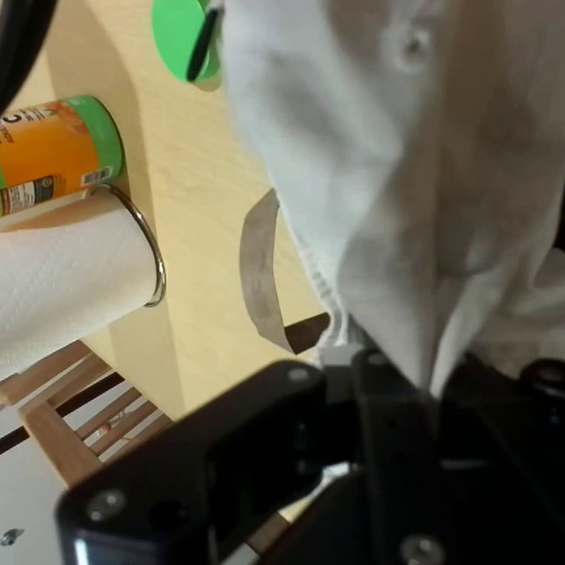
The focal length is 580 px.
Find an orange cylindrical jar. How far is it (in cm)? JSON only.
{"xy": [49, 160], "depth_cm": 53.2}
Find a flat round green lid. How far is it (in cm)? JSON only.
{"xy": [175, 34], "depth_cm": 42.4}
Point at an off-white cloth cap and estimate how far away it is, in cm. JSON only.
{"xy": [406, 165], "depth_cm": 12.1}
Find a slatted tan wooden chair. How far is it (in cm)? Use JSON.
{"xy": [59, 442], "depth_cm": 98.4}
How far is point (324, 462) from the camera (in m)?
0.125
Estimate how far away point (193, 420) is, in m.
0.106
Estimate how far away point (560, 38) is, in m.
0.125
